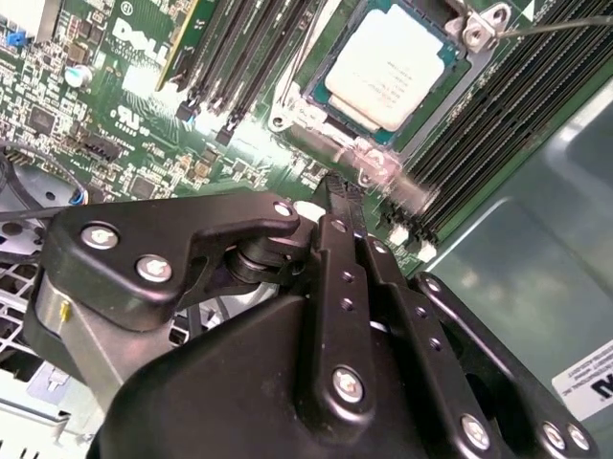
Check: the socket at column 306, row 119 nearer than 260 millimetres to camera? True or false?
true
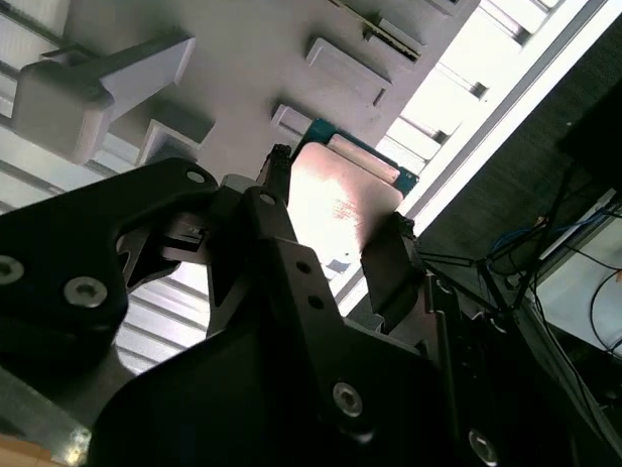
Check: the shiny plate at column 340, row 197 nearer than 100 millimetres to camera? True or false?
false
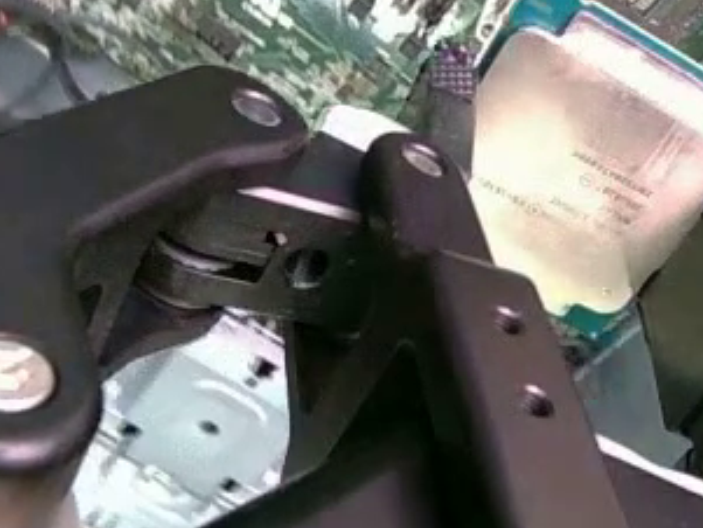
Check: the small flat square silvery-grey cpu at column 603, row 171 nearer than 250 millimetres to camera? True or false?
true
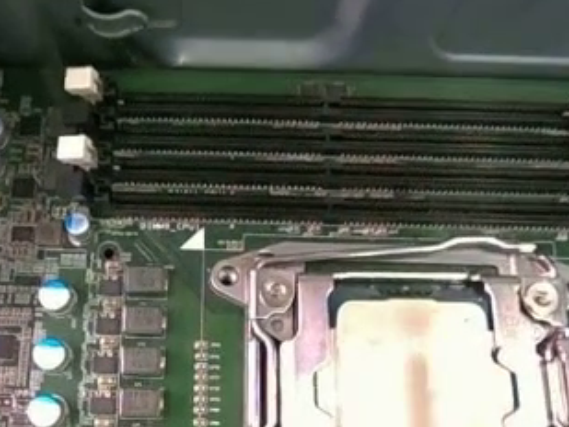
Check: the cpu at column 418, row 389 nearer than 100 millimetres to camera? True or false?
false
